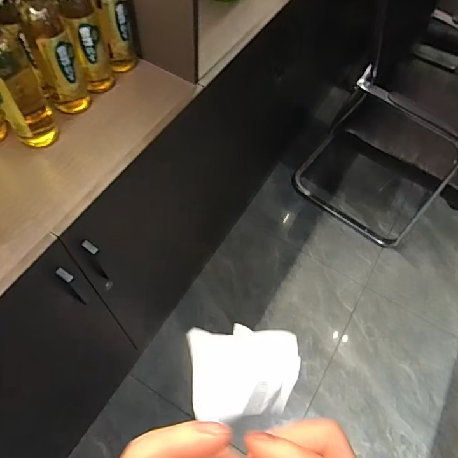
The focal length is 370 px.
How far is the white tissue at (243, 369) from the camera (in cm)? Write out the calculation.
Endpoints: (191, 374), (299, 374)
Actual span ≈ 8.9 cm
Span in pixels = 299 − 191 = 108 px
Depth = focal length × actual span ÷ span in pixels = 370 × 8.9 ÷ 108 = 30.5 cm
